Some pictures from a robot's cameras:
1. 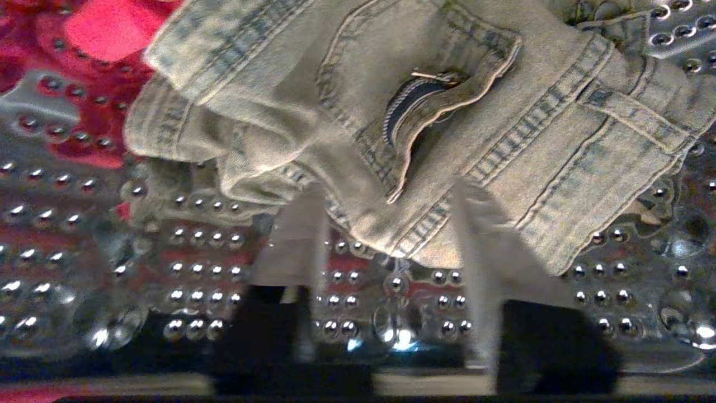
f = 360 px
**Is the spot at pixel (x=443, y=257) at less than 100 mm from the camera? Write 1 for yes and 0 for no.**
0

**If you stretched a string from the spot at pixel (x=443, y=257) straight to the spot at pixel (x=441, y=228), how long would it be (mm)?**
15 mm

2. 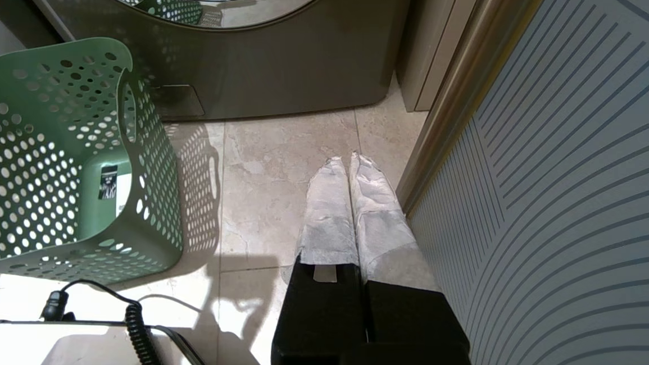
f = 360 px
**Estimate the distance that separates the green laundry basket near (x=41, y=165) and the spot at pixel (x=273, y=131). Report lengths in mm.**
491 mm

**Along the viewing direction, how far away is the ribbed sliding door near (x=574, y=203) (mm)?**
255 mm

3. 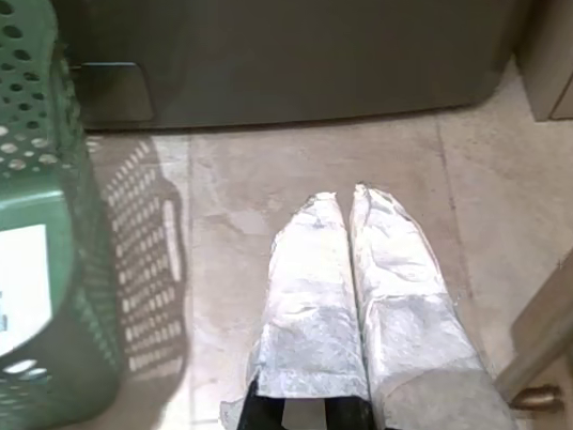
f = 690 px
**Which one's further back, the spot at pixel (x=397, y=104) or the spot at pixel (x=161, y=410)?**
the spot at pixel (x=397, y=104)

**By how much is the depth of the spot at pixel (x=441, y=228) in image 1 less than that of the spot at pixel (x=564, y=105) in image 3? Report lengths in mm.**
714 mm

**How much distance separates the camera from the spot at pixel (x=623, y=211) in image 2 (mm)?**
216 mm

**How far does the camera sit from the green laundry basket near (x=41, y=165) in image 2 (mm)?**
704 mm

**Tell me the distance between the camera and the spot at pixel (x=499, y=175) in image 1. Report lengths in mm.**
174 mm

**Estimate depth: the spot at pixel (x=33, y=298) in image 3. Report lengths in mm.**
814 mm

